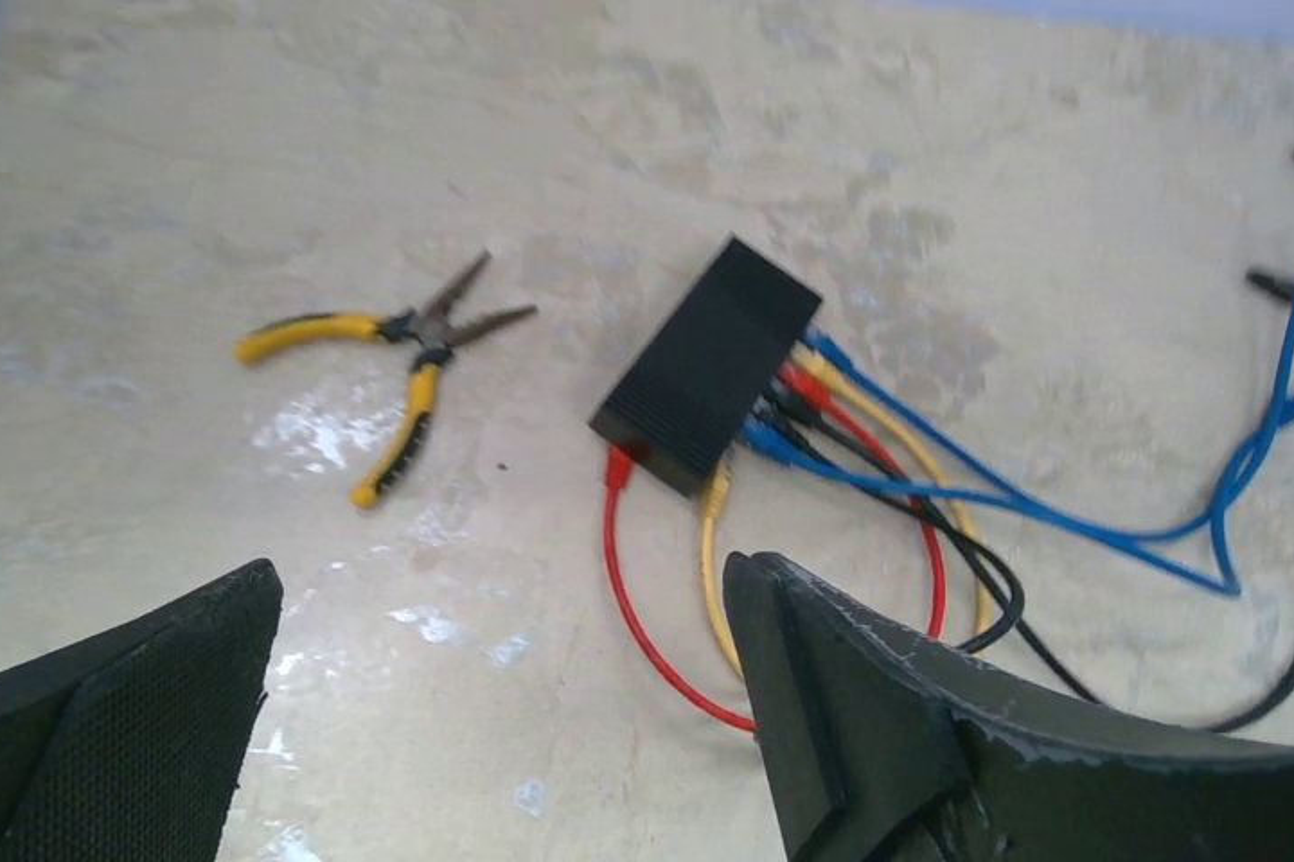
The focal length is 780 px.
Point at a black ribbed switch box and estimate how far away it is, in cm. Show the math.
Location: (678, 404)
Edge pixels: (660, 331), (755, 399)
Span in pixels = √((755 - 660)² + (399 - 331)²) = 117 px
Actual span ≈ 6.2 cm
Depth = focal length · actual span / span in pixels = 780 · 6.2 / 117 = 41.3 cm
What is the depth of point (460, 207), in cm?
45.9
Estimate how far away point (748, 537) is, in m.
0.421
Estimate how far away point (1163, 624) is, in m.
0.433
